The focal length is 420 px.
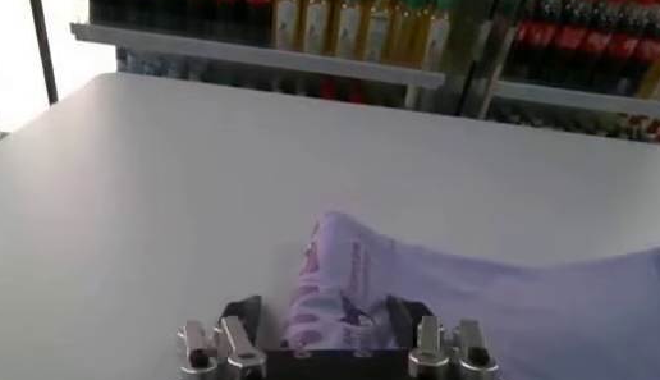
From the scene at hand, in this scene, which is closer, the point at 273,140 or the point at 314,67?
the point at 273,140

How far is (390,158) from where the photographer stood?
0.436 metres

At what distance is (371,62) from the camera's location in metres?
1.053

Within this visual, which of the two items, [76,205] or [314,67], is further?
[314,67]

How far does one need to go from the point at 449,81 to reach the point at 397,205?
78.6 cm

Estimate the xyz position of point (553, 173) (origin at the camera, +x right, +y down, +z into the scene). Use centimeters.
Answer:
(23.9, -1.7, 47.2)

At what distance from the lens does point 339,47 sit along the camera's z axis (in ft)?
3.391

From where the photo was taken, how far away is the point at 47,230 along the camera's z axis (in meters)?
0.259

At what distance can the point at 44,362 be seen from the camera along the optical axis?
0.184 m

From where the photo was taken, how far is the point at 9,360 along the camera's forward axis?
0.597ft

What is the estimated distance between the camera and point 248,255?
0.275m

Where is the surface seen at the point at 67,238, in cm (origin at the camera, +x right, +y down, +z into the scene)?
(-16.8, 3.1, 25.5)

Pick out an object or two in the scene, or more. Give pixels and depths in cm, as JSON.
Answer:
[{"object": "shirt", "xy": [491, 314], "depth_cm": 26.6}]

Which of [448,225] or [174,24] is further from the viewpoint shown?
[174,24]

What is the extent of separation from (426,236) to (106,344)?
0.230 meters

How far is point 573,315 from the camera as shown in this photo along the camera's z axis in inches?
10.38

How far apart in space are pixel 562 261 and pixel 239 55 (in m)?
0.857

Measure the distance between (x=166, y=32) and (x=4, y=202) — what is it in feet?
2.644
